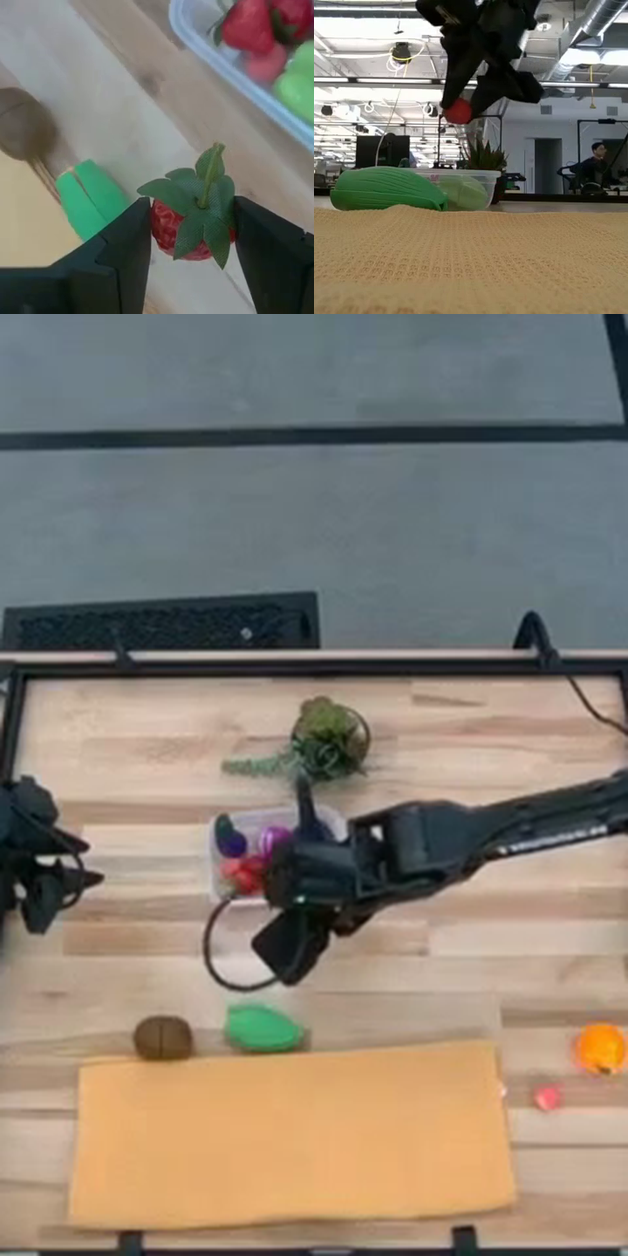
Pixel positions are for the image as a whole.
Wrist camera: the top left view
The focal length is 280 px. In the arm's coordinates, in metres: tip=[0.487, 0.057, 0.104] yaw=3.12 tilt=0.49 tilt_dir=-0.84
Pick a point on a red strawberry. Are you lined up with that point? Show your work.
Red strawberry: at (192, 229)
Going straight down, the gripper lands at: (192, 207)
Error right in the picture: about 0.004 m
Error up in the picture: about -0.004 m
Picture right, in the arm's axes = (cos(yaw), sin(yaw)) = (cos(3.12), sin(3.12)) = (-1.000, 0.022)
Picture up, in the arm's axes = (-sin(yaw), cos(yaw)) = (-0.022, -1.000)
Move = error right * picture right + error up * picture up = 0.004 * (-1.000, 0.022) + (-0.004) * (-0.022, -1.000) = (-0.004, 0.004) m
Target = tip + move = (0.487, 0.057) + (-0.004, 0.004) = (0.483, 0.061) m
Length of the move = sqrt((-0.004)^2 + 0.004^2) = 0.006 m
Lined up (within 0.02 m)? 0.006 < 0.02, so yes
